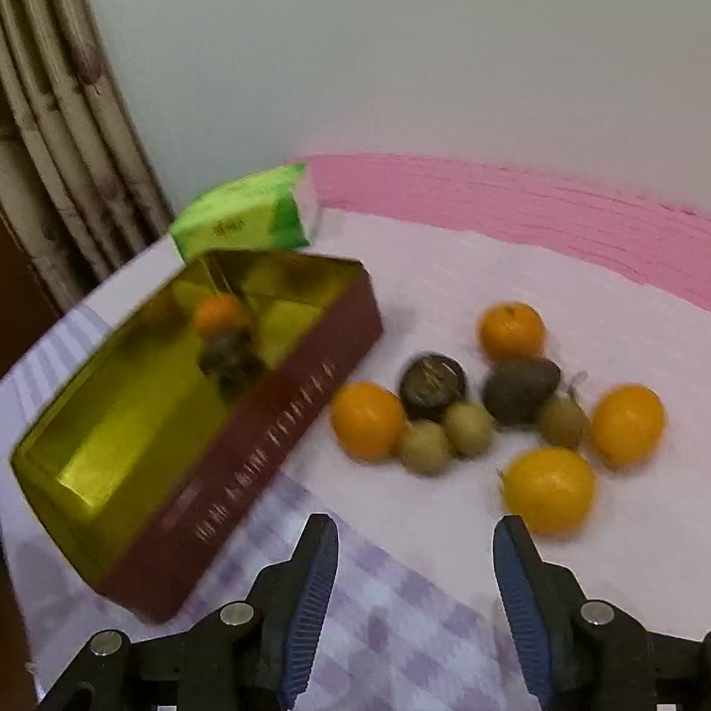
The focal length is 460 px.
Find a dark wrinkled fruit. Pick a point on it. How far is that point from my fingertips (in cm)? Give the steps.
Where the fingertips would meet: at (417, 537), depth ≈ 12.9 cm
Dark wrinkled fruit: at (516, 390), depth ≈ 21.3 cm
Ahead = object depth − fingertip depth = 21.3 − 12.9 = 8.4 cm
Right of the fingertips ≈ 4.8 cm
Down from the fingertips ≈ -4.7 cm
Straight-line distance = √(ahead² + right² + down²) = √(8.4² + 4.8² + (-4.7)²) = 10.8 cm
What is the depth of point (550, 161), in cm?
40.1
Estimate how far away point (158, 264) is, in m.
0.455
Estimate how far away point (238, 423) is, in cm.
19.8
